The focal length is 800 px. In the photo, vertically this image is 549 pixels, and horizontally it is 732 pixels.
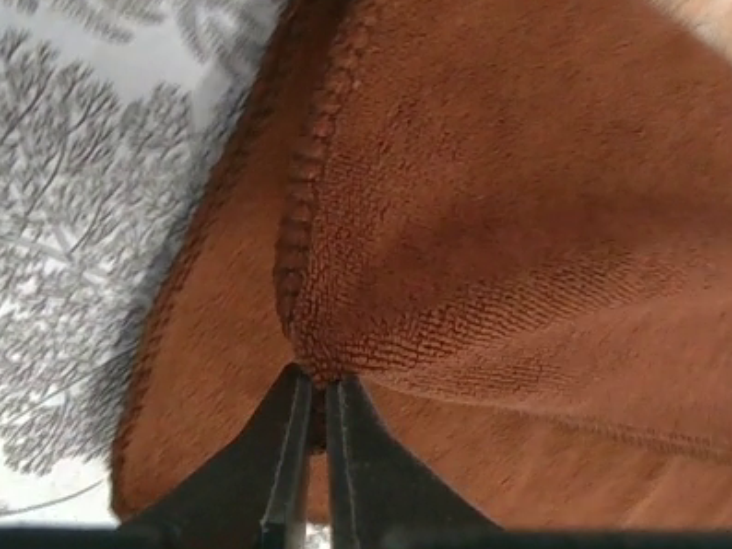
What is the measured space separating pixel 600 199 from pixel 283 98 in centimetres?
9.8

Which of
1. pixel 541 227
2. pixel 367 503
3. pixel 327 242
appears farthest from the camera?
pixel 541 227

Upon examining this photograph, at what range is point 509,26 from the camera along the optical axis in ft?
0.60

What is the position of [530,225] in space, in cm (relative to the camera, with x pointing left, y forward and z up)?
(-4.1, 20.2, 1.2)

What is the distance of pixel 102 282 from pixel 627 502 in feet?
0.73

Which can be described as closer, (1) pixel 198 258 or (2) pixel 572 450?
(1) pixel 198 258

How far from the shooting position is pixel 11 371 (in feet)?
0.58

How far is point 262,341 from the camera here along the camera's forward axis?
196 mm

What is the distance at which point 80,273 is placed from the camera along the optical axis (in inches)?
6.85

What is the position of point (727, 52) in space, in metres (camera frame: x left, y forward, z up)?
(-0.101, 0.226, 0.062)

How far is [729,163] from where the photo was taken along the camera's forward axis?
242 millimetres

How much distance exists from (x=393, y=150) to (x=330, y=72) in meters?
0.02

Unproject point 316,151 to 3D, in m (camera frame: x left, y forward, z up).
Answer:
(0.010, 0.158, 0.024)

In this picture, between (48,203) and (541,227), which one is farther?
(541,227)

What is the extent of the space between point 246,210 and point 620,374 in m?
0.15

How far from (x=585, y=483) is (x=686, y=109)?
0.14 m

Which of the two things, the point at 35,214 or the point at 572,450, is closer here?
the point at 35,214

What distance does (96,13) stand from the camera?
0.492 feet

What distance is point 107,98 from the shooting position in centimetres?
15.8

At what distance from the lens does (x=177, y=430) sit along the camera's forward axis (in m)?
0.20

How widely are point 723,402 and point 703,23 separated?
14.9 centimetres

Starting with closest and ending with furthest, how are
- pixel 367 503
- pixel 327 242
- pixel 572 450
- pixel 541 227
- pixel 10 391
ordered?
pixel 367 503 → pixel 327 242 → pixel 10 391 → pixel 541 227 → pixel 572 450

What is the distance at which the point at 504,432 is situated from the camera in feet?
0.84
